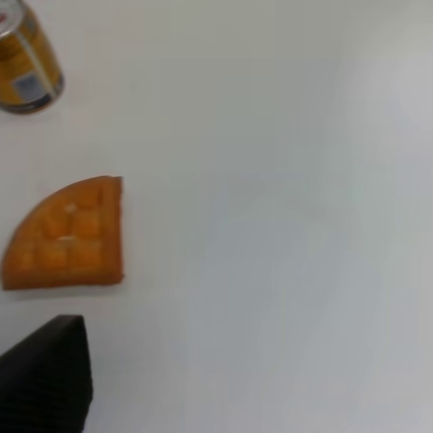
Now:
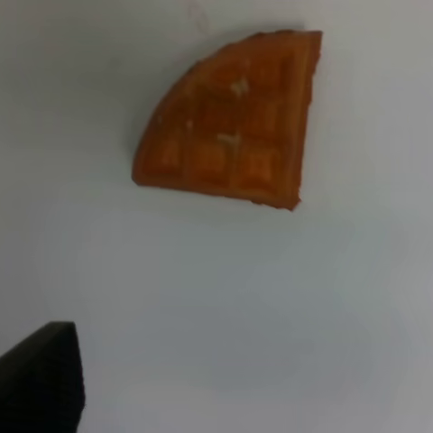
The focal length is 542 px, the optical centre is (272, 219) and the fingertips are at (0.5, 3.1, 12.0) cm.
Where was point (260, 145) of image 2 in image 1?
[89, 240]
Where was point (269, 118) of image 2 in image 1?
[93, 223]
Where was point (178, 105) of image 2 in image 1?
[30, 224]
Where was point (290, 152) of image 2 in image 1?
[111, 241]
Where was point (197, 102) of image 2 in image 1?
[42, 220]
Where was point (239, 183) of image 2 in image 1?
[77, 264]
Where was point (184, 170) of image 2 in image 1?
[37, 264]
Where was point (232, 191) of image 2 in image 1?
[73, 270]
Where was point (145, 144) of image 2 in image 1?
[10, 254]
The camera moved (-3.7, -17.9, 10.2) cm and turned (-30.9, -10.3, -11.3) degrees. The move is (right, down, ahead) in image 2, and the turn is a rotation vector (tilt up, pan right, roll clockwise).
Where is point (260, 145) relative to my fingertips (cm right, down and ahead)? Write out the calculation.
Match in image 1: (89, 240)
Lens distortion: small
Corrected for the turn = (89, 240) rotated by (30.9, 10.3, 11.3) degrees = (206, -103)
Shift in y = -103 - 145 = -248 px
Pixels from centre = -103 - 219 = -322 px
Depth = (focal length × move down - pixels from centre × move ahead) / shift = (542 × (-17.9) - (-322) × 10.2) / (-248) = (-9701.8 - (-3284.4)) / (-248) = -6417.4 / (-248) = 25.9 cm
Right of the camera = (x - centre x) × depth / focal length = (260 - 272) × 25.9 / 542 = -0.6 cm
Down from the camera = (y - centre y) × depth / focal length = (145 - 219) × 25.9 / 542 = -3.5 cm
From the fingertips = (right, down, depth) - fingertips = (-0.6, -3.5, 25.9) - (0.5, 3.1, 12.0) = (-1.1, -6.6, 13.9) cm
Would the fingertips close on that exact spot? no
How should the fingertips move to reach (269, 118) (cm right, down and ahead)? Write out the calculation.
Match in image 1: (93, 223)
Lens distortion: small
Corrected for the turn = (93, 223) rotated by (30.9, 10.3, 11.3) degrees = (211, -124)
Shift in y = -124 - 118 = -242 px
Pixels from centre = -124 - 219 = -343 px
Depth = (focal length × move down - pixels from centre × move ahead) / shift = (542 × (-17.9) - (-343) × 10.2) / (-242) = (-9701.8 - (-3498.6)) / (-242) = -6203.2 / (-242) = 25.6 cm
Right of the camera = (x - centre x) × depth / focal length = (269 - 272) × 25.6 / 542 = -0.1 cm
Down from the camera = (y - centre y) × depth / focal length = (118 - 219) × 25.6 / 542 = -4.8 cm
From the fingertips = (right, down, depth) - fingertips = (-0.1, -4.8, 25.6) - (0.5, 3.1, 12.0) = (-0.6, -7.9, 13.6) cm
Would the fingertips close on that exact spot? no
